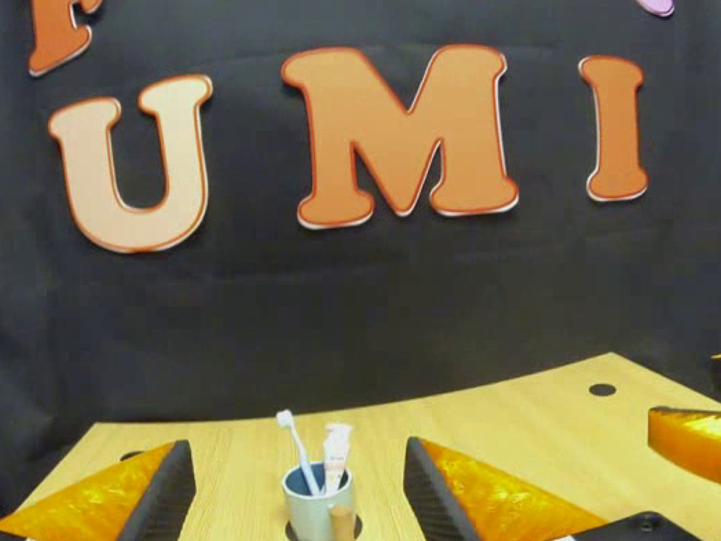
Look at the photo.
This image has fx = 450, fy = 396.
Q: Looking at this photo, is point x=379, y=311 farther from the camera than point x=603, y=461? Write 1 for yes and 0 for no.
A: 1
Q: Looking at this photo, is point x=630, y=288 farther from the camera than point x=321, y=264? Write 1 for yes and 0 for no.
A: 1
Q: Looking at this photo, is point x=291, y=165 farther from the camera than point x=644, y=197? Write 1 for yes and 0 for no.
A: 0
